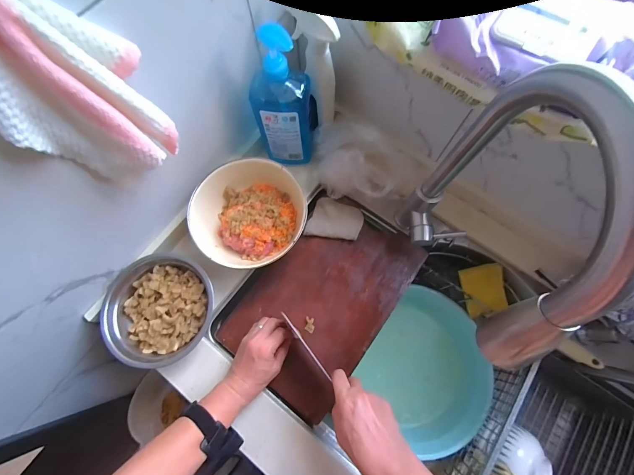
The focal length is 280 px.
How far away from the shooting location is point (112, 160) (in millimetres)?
322

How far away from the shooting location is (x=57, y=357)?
491 millimetres

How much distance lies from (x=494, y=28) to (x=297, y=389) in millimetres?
571

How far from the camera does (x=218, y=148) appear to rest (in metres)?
0.52

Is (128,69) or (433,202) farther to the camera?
(433,202)

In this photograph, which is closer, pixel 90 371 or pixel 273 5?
pixel 273 5

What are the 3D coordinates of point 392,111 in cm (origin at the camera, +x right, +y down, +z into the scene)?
(13.6, -22.8, 51.3)

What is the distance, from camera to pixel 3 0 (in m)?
0.20

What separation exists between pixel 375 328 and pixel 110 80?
50.5cm

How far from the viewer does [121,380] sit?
2.396 ft

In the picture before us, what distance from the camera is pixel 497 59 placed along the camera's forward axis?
0.30 metres

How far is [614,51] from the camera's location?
28.8 cm

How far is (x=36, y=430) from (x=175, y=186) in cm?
56.8

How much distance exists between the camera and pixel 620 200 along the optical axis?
0.16 metres

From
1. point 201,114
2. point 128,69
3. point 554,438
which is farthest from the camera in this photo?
point 554,438

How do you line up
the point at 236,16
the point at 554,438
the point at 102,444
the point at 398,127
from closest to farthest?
the point at 236,16
the point at 398,127
the point at 554,438
the point at 102,444

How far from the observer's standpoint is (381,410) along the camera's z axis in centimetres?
37.3

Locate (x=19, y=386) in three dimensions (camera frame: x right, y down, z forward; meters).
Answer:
(-0.484, 0.242, 0.462)

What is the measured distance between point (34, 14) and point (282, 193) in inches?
14.81

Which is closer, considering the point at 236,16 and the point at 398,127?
the point at 236,16

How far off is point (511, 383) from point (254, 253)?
544 millimetres

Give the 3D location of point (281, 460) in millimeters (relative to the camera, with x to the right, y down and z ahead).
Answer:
(-57, 351, 447)

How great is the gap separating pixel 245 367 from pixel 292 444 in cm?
15.3
